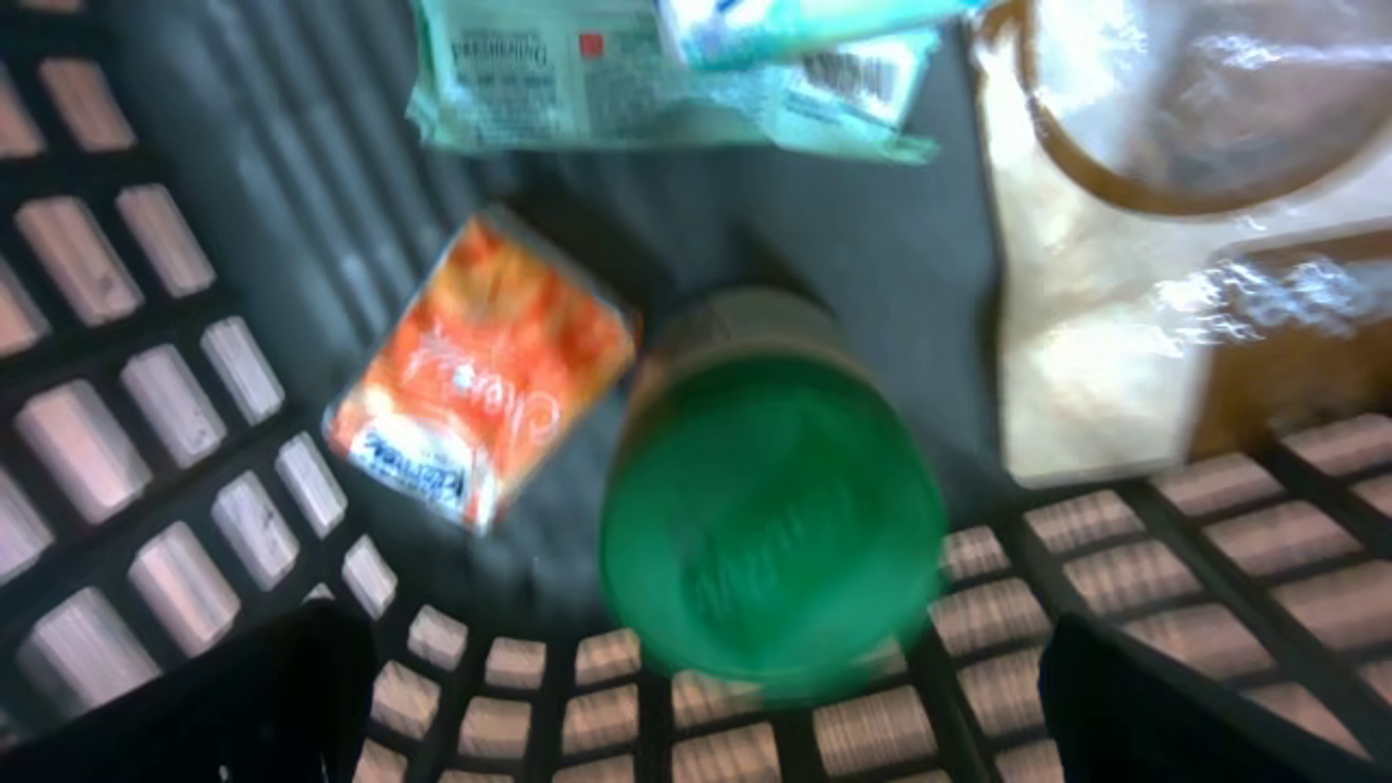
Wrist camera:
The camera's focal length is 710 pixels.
What width must the gripper clear to close on the packet at pixel (505, 355)?
About 4.8 cm
If I'm looking through this camera, how far away is the packet at pixel (505, 355)?
About 17.7 cm
From the image, estimate how long the packet at pixel (505, 355) really is.
About 7.6 cm
